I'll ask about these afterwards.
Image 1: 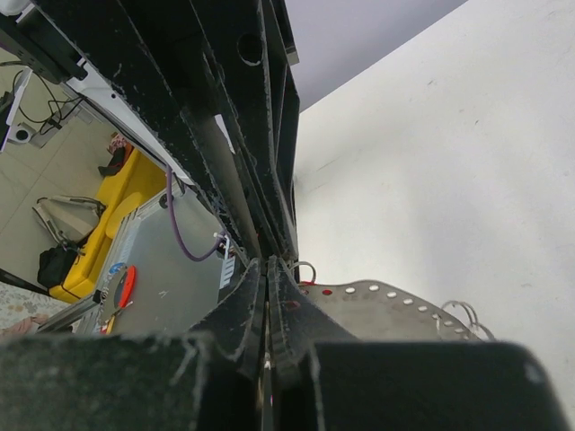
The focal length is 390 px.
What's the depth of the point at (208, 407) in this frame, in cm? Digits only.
3.5
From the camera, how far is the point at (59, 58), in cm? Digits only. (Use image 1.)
41.4
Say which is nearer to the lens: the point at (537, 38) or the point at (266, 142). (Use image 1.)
point at (266, 142)
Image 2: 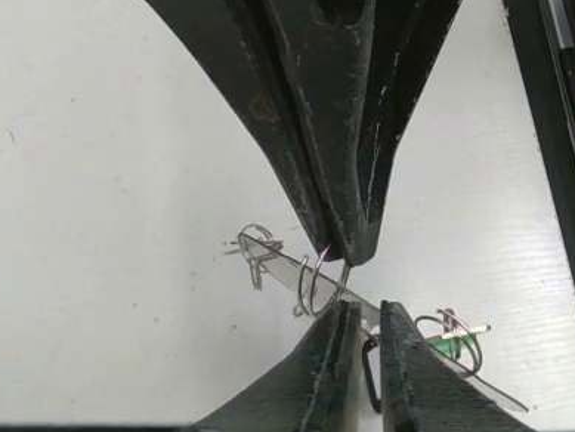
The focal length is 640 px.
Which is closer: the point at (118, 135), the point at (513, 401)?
point at (513, 401)
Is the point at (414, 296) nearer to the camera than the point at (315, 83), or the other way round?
point at (315, 83)
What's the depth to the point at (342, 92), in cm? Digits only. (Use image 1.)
73.8
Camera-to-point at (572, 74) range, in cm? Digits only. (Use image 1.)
43.7
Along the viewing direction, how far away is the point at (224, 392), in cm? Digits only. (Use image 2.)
38.7
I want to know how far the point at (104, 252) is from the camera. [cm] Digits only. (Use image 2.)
42.1
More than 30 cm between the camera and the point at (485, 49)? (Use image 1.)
yes
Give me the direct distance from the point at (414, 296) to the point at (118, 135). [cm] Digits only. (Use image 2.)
22.0
